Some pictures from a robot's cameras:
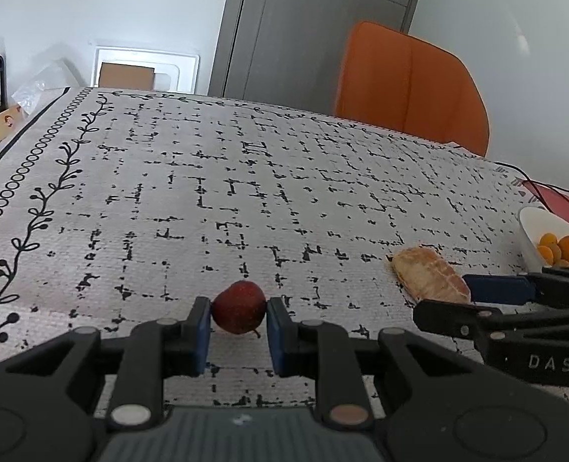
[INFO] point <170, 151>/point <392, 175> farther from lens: point <392, 175>
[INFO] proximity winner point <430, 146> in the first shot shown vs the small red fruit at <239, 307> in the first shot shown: the small red fruit at <239, 307> in the first shot shown
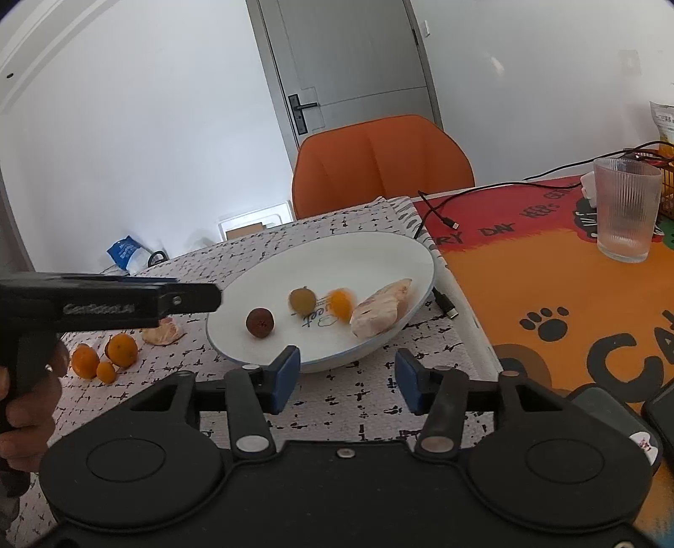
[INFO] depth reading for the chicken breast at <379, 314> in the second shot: 19 cm
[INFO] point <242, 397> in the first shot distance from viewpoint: 15 cm
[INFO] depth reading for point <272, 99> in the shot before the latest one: 169 cm
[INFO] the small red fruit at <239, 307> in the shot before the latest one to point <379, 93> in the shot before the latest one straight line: 71 cm
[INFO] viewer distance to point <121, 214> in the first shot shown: 22 cm
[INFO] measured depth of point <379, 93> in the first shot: 73 cm
